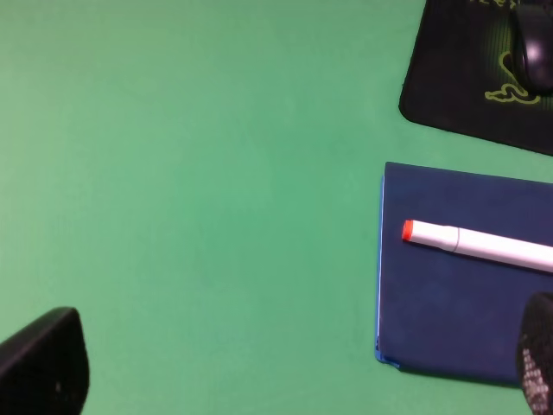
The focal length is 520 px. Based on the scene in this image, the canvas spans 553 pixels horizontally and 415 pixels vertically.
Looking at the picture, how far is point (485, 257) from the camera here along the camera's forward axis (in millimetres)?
380

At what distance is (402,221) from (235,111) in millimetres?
175

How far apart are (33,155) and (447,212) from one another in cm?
33.4

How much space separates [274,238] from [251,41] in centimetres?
21.6

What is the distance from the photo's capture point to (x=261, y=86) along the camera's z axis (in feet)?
1.578

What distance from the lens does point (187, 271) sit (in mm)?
383

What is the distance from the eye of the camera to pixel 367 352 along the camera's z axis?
356mm

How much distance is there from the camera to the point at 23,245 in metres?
0.391

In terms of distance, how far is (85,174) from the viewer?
425 millimetres

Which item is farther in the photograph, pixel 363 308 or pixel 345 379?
pixel 363 308

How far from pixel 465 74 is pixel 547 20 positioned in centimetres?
9.1

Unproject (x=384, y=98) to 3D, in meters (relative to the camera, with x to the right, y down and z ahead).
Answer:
(0.098, -0.096, 0.477)

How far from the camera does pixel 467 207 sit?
0.404 m

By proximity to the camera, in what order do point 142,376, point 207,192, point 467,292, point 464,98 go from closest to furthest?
point 142,376 < point 467,292 < point 207,192 < point 464,98

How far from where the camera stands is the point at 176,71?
0.488 meters

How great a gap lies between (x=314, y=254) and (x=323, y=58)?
0.208 metres

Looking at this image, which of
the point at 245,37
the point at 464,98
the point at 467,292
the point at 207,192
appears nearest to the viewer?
the point at 467,292

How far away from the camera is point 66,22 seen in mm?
518

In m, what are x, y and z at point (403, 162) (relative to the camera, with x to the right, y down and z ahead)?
(0.108, -0.035, 0.441)

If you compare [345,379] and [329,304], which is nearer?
[345,379]

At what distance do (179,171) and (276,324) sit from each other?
0.494 feet

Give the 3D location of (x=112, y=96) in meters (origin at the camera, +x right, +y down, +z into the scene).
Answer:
(-0.145, -0.096, 0.470)
